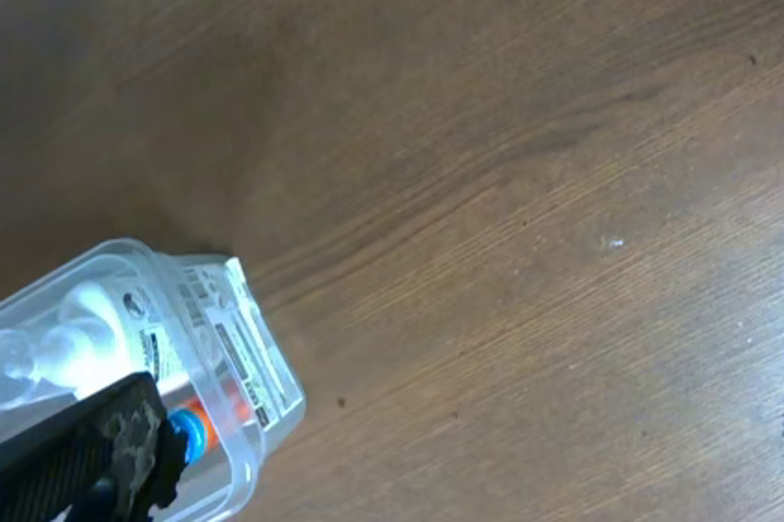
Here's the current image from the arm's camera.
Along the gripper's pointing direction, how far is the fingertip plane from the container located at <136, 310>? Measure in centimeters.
15.4 centimeters ahead.

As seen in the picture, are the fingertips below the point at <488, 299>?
Yes.

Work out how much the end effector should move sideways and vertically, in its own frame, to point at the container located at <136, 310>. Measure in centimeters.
Move 14.6 centimeters left and 9.5 centimeters down.

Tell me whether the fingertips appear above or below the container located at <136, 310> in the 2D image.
The fingertips appear below the container located at <136, 310> in the 2D image.

